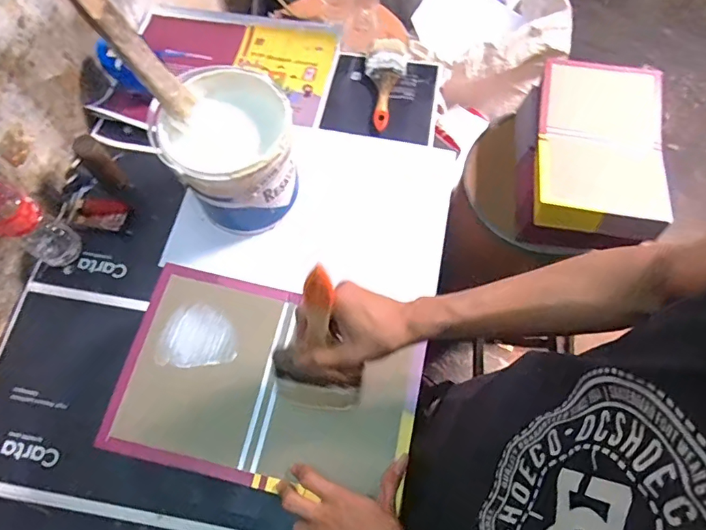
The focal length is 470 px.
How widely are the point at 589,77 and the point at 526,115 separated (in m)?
0.143

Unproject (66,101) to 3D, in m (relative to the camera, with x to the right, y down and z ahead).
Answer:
(-0.496, -0.283, 0.818)

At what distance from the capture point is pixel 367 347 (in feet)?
1.499

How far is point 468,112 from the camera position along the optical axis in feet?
4.777

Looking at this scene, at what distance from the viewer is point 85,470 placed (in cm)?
67.1

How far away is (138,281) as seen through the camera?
2.521ft

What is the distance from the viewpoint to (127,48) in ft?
1.832

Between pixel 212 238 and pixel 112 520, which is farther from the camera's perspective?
pixel 212 238

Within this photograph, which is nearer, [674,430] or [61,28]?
[674,430]

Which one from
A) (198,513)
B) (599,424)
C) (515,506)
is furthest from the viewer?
(198,513)

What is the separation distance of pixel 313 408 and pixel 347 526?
132mm

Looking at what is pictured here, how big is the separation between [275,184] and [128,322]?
317 mm

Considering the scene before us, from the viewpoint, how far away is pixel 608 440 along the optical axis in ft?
0.983

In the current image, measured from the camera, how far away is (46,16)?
0.750 m

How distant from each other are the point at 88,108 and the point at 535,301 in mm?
838

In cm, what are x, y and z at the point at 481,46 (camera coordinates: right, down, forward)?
(36.0, -61.3, 132.5)

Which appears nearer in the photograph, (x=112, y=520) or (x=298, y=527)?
(x=298, y=527)

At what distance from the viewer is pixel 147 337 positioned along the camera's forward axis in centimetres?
59.7

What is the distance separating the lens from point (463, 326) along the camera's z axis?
17.80 inches

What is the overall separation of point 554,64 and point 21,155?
101.8cm

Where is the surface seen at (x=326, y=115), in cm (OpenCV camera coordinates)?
(-5.0, -27.9, 88.4)

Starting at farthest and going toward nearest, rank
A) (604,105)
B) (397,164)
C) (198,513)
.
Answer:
1. (604,105)
2. (397,164)
3. (198,513)

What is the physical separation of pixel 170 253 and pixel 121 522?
0.399 m
